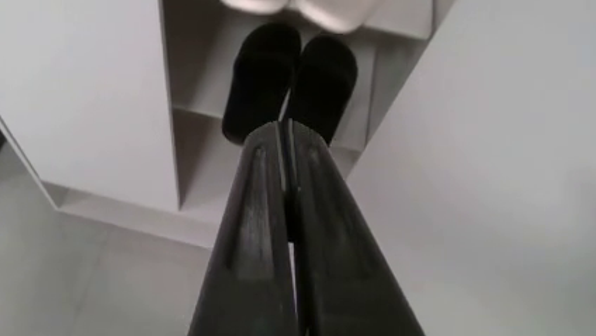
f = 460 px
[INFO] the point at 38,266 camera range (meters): 0.961
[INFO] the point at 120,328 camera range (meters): 0.929
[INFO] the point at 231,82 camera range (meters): 0.728
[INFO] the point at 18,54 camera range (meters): 0.499
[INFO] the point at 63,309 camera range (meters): 0.929
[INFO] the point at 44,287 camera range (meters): 0.944
